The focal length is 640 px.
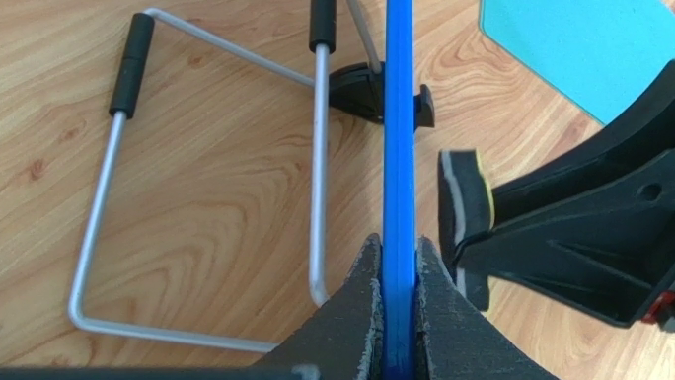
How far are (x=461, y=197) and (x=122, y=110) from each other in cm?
15.3

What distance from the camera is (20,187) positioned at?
0.261 meters

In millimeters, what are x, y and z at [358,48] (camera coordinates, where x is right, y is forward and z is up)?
(14, 402, 89)

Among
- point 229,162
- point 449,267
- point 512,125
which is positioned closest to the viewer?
point 449,267

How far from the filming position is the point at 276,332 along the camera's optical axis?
11.90 inches

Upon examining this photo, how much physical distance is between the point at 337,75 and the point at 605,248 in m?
0.181

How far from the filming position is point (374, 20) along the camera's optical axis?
0.420 metres

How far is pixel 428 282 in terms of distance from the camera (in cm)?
11.8

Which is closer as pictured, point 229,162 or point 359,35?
point 229,162

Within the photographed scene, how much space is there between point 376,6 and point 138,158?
0.206 meters

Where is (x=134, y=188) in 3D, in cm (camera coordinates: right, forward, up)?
(-8.7, 28.8, 0.1)

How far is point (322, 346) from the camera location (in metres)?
0.091

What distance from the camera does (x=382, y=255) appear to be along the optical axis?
12.5 centimetres

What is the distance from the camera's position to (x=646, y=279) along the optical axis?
25.0 cm

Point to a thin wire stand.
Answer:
(318, 170)

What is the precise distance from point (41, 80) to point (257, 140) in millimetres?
100

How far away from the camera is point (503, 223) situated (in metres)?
0.255

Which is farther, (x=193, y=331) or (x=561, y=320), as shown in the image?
(x=561, y=320)
